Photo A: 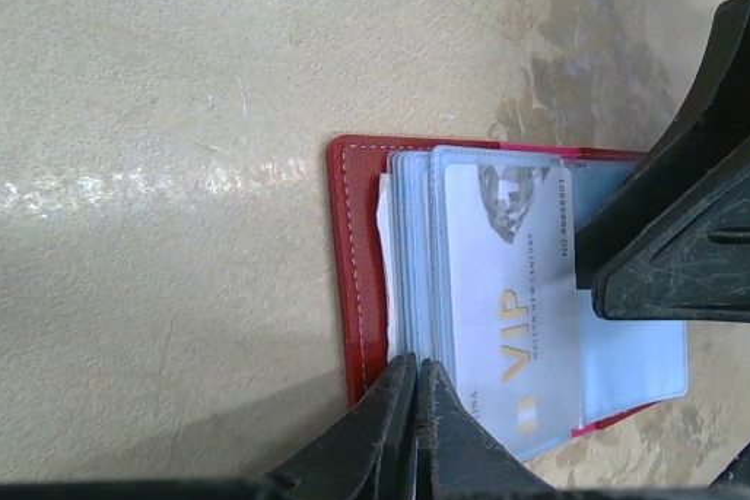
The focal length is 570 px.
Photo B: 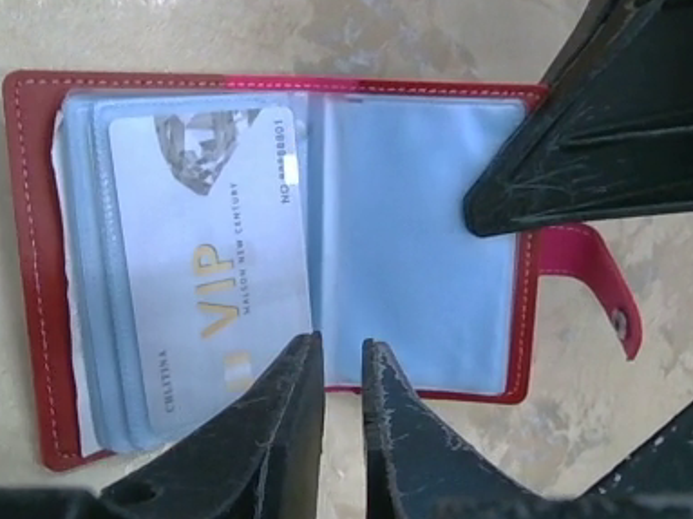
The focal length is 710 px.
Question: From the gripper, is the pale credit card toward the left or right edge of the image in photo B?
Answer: Left

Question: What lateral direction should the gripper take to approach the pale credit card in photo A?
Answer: Right

